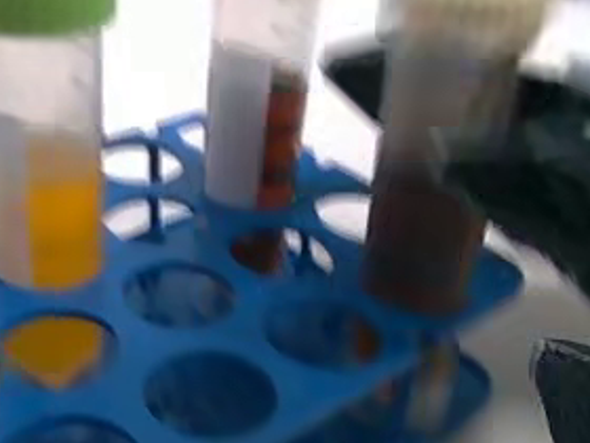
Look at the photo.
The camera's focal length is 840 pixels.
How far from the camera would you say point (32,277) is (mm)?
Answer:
203 mm
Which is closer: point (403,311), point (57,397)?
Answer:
point (57,397)
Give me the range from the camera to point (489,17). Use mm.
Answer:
180 mm
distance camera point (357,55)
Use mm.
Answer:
226 mm
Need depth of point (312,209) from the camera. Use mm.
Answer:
257 mm
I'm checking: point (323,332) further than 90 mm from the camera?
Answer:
yes
